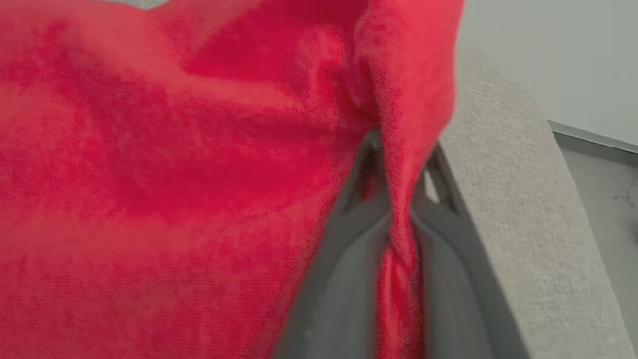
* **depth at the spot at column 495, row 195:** 0.223 m
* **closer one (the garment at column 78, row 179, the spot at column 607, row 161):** The garment at column 78, row 179
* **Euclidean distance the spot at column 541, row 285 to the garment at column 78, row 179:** 0.184 m
